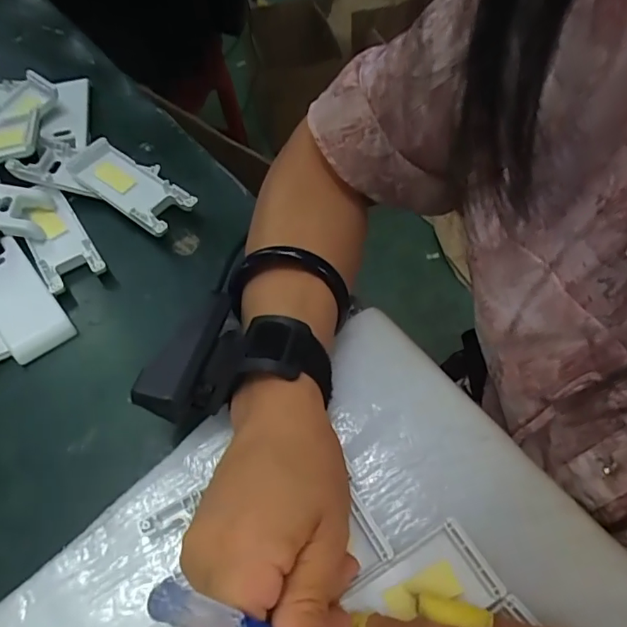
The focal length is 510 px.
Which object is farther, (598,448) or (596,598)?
(598,448)

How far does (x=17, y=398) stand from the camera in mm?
313

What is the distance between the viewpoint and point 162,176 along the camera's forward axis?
15.40 inches

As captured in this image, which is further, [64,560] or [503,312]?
[503,312]

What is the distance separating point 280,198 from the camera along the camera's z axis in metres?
0.339

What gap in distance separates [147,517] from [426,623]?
0.458 feet

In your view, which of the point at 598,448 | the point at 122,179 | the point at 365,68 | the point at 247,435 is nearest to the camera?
the point at 247,435

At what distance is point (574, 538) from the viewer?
0.259m

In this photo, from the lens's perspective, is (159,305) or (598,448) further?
(159,305)

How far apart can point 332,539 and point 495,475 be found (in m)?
0.118

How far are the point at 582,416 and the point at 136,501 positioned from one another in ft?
0.776

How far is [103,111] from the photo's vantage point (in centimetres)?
44.3

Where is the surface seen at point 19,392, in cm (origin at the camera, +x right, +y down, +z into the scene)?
(-18.1, 4.9, 31.5)

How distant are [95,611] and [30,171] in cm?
30.6

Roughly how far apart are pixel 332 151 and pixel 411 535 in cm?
21.5

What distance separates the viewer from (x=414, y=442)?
28.6cm

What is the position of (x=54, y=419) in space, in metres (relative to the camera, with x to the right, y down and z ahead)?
(-0.154, 0.063, 0.306)

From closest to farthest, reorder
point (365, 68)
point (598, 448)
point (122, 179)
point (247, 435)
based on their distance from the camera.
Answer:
point (247, 435) → point (598, 448) → point (365, 68) → point (122, 179)

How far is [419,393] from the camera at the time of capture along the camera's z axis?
0.305 m

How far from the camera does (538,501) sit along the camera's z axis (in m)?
0.270

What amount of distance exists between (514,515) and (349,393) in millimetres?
106

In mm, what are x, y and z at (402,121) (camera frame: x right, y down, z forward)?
(51, -108, 290)

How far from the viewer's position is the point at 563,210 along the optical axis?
25.3cm
